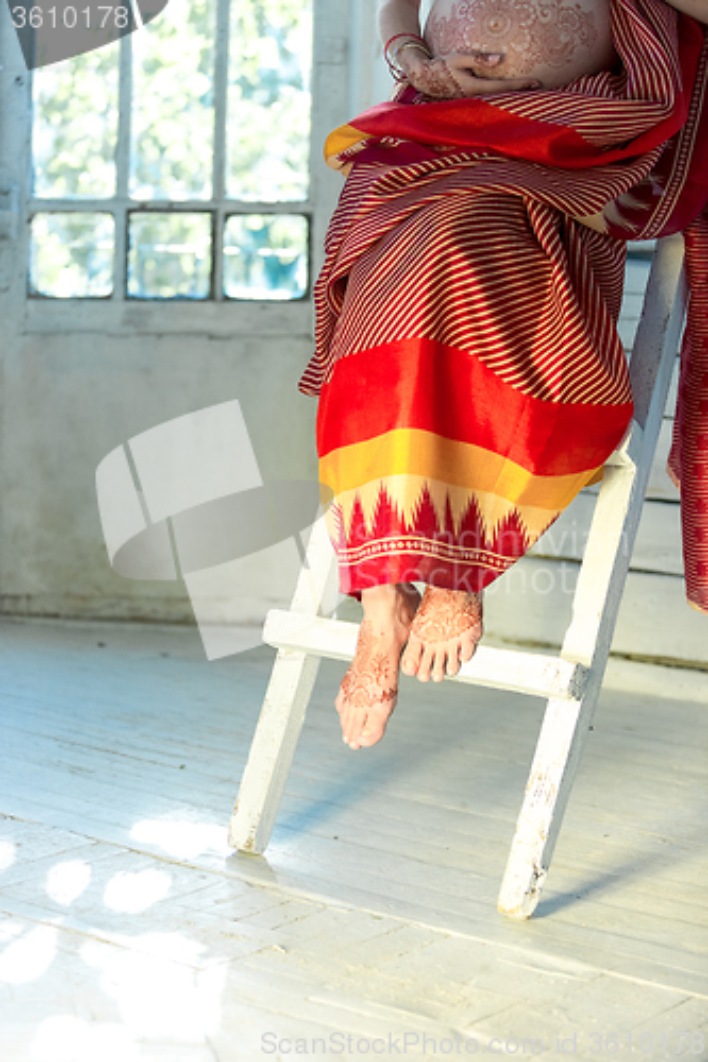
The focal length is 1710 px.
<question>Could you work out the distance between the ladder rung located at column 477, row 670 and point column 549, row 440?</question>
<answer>approximately 0.34m</answer>
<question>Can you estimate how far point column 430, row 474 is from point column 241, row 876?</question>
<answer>approximately 0.66m</answer>
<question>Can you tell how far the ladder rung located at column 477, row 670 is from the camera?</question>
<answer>approximately 2.44m</answer>
